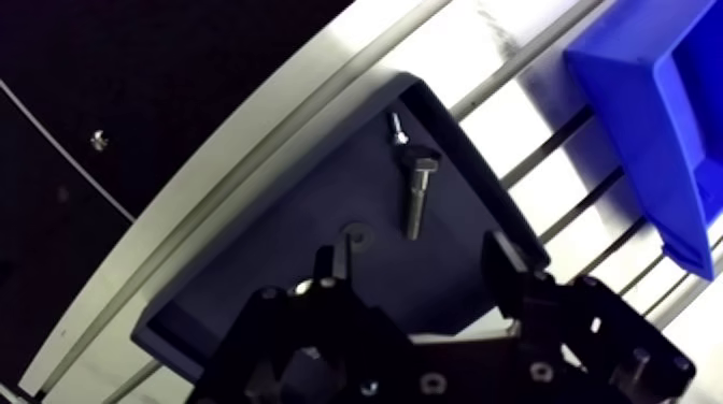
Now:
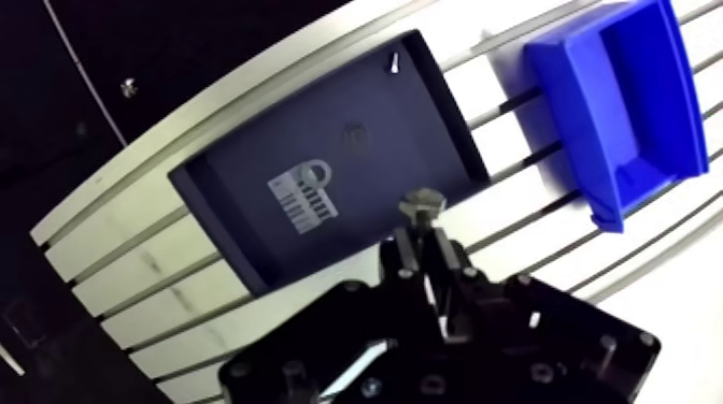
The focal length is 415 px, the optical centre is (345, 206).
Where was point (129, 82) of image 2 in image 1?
[98, 134]
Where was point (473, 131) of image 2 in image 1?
[512, 189]
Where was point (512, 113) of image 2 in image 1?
[560, 150]
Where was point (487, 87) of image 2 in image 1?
[524, 123]
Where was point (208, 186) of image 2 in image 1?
[186, 331]
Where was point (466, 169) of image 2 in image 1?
[511, 238]
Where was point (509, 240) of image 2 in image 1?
hidden
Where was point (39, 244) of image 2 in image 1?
[32, 393]
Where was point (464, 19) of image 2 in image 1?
[478, 35]
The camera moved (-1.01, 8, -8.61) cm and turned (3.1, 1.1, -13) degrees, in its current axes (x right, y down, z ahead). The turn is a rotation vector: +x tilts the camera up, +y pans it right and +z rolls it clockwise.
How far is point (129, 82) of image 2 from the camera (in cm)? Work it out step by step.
Same point in image 1: (98, 134)
Lens distortion: too large to triangulate
Estimated depth ≈ 119.9 cm
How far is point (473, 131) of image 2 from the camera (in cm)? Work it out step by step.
Same point in image 1: (512, 189)
Lens distortion: too large to triangulate
Estimated depth ≈ 30.5 cm
